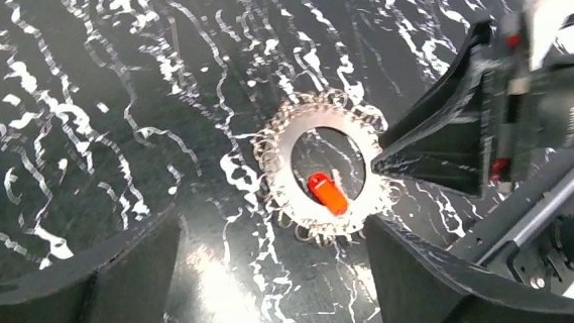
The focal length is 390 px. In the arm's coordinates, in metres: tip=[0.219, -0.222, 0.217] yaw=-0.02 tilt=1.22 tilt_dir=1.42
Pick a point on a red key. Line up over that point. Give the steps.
Red key: pixel (331, 197)
Going straight down, the gripper lands at: (196, 265)
Gap right in the image ≈ 0.125 m
Gap up in the image ≈ 0.070 m
Image right, in the arm's axes = (cos(yaw), sin(yaw)) = (cos(-0.02), sin(-0.02)) = (1.000, -0.020)
Image up, in the arm's axes = (-sin(yaw), cos(yaw)) = (0.020, 1.000)
Move = gap right × image right + gap up × image up = 0.125 × (1.000, -0.020) + 0.070 × (0.020, 1.000) = (0.126, 0.068) m
New position = tip + move = (0.219, -0.222) + (0.126, 0.068) = (0.345, -0.154) m
Length of the move = √(0.126² + 0.068²) = 0.143 m
Lined up to begin with (within 0.02 m)? 0.143 ≥ 0.02, so no
